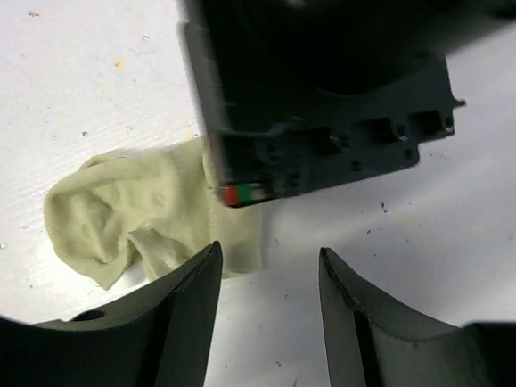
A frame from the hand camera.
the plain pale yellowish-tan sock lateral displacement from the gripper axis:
74 millimetres to the left
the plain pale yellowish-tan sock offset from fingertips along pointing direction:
30 millimetres
